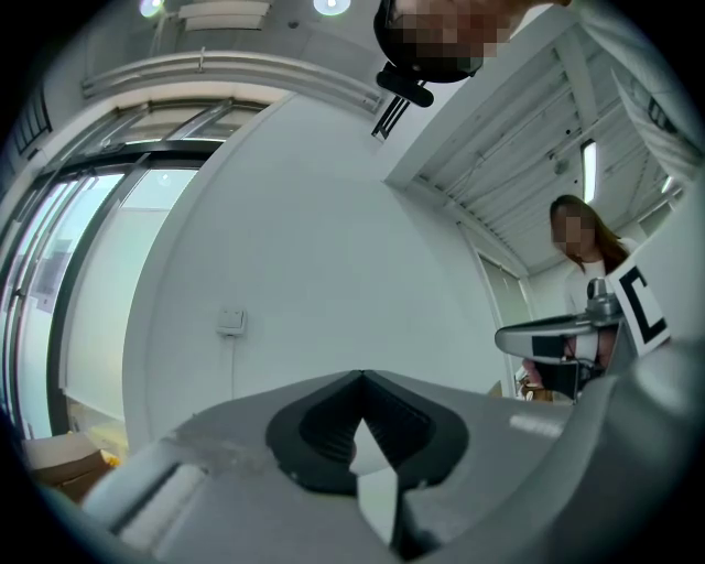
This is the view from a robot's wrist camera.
[request] Is it the point at (475, 296) or the point at (293, 346) that's farther from the camera?
[reply] the point at (475, 296)
[request] From the camera's point of view, which is nearer: the point at (507, 232) or the point at (278, 377)?
[reply] the point at (278, 377)
[request] Would you say the point at (315, 236) or the point at (472, 177) is farther from the camera?
[reply] the point at (472, 177)
[request] Tell me how far into the scene the point at (480, 186) sits, measured from the camera.
[reply] 144cm
[request] How far is it from the point at (293, 346) over to the point at (315, 236)?
[reply] 47cm
